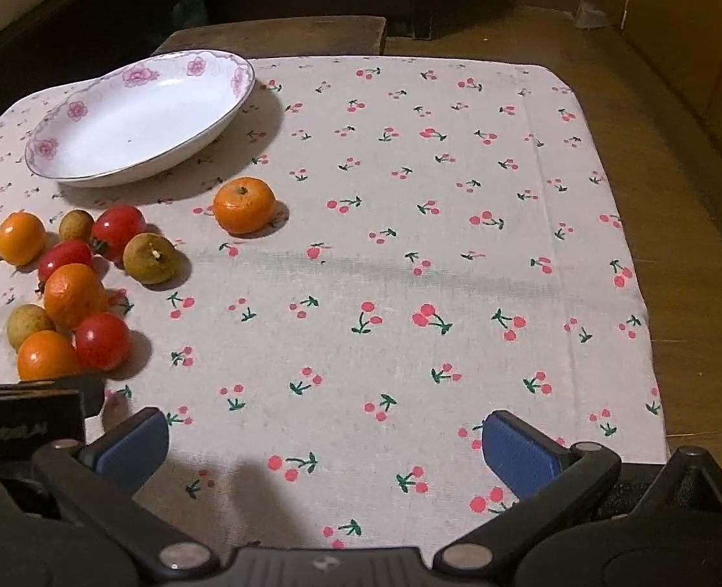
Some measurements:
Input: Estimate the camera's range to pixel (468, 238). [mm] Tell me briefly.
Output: The distance between the lens and pixel (468, 238) is 249mm.
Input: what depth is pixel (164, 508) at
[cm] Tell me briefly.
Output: Relative to the camera, pixel (164, 508) sits at a depth of 16.7cm.
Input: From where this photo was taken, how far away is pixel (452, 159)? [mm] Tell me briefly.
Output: Relative to the camera, pixel (452, 159) sits at a depth of 292mm.
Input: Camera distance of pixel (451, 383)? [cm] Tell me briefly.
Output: In camera coordinates, pixel (451, 383) has a depth of 19.9cm.
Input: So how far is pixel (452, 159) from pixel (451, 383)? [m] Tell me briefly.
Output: distance from pixel (452, 159) to pixel (451, 383) is roughly 0.155m
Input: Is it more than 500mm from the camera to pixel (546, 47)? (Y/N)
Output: Y.
